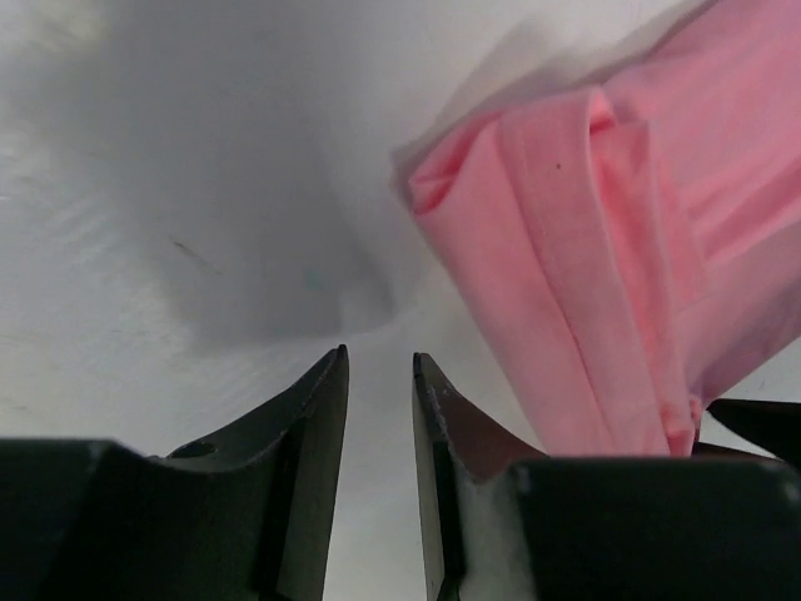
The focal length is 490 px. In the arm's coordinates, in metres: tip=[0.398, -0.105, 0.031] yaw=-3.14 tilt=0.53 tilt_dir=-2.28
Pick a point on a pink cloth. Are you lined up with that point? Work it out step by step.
Pink cloth: pixel (613, 224)
Going straight down, the gripper lands at: (362, 332)
Offset right in the image ~ 0.086 m
Offset up in the image ~ 0.032 m
Image right, in the arm's axes = (cos(yaw), sin(yaw)) = (cos(-3.14), sin(-3.14)) = (-1.000, -0.002)
Image up, in the arm's axes = (-sin(yaw), cos(yaw)) = (0.002, -1.000)
Move = offset right * image right + offset up * image up = 0.086 * (-1.000, -0.002) + 0.032 * (0.002, -1.000) = (-0.086, -0.032) m
Target = tip + move = (0.398, -0.105) + (-0.086, -0.032) = (0.312, -0.137) m
Distance to move = sqrt((-0.086)**2 + (-0.032)**2) = 0.092 m
Lined up (within 0.02 m)? 0.092 >= 0.02, so no
